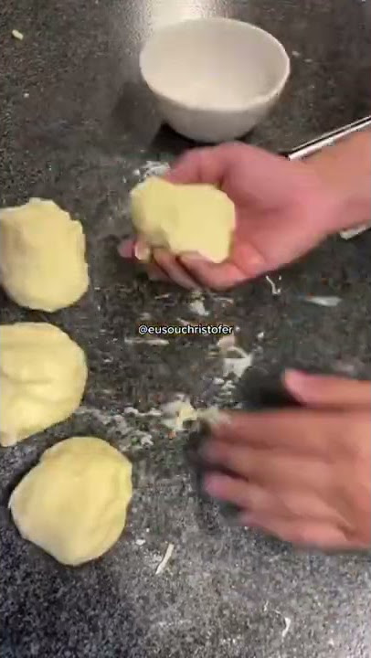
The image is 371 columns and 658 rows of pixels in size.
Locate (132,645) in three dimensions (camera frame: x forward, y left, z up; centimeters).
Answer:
(80, 5, -28)

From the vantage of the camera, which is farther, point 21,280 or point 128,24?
point 128,24

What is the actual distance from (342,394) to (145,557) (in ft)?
0.78

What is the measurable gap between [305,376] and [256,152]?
25cm

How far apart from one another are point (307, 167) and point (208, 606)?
46cm

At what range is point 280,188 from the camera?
0.95 metres

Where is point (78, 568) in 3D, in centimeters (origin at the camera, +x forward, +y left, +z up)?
(83, 10, -22)

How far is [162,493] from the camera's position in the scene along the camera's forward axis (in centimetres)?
88

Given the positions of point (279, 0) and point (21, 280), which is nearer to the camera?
point (21, 280)

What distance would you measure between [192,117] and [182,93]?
0.28 feet

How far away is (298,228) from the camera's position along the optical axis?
0.95 metres

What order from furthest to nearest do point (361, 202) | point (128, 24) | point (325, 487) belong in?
point (128, 24) > point (361, 202) > point (325, 487)

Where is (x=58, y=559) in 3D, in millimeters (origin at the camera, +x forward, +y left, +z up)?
(830, 115, -210)

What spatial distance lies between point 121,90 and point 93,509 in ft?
1.80

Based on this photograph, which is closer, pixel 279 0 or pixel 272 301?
pixel 272 301

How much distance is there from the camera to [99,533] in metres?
0.83

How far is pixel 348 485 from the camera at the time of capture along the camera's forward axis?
80cm

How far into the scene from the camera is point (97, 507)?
84 cm

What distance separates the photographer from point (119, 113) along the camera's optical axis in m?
1.11

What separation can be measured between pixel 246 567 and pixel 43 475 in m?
0.21

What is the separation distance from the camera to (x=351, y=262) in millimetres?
1024

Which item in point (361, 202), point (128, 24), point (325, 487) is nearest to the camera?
point (325, 487)

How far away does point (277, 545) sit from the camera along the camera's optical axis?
2.81 feet
